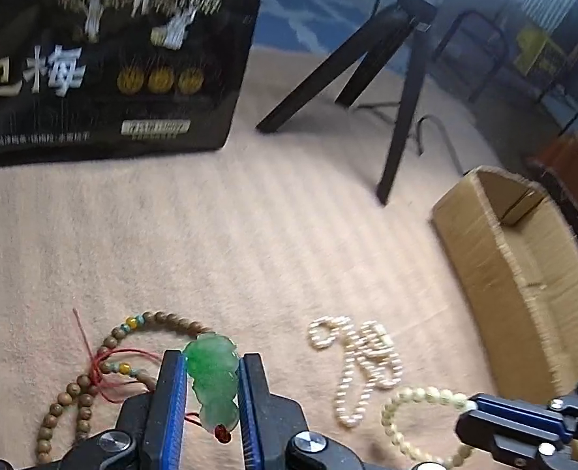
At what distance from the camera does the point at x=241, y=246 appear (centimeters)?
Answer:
approximately 25.4 centimeters
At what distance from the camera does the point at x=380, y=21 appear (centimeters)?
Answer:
approximately 27.6 centimeters
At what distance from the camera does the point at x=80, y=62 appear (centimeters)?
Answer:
approximately 20.1 centimeters
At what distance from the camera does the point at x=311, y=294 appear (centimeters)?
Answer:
approximately 25.4 centimeters
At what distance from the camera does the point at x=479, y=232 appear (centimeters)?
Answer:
approximately 29.7 centimeters
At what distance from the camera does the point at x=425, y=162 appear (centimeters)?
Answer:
approximately 42.5 centimeters
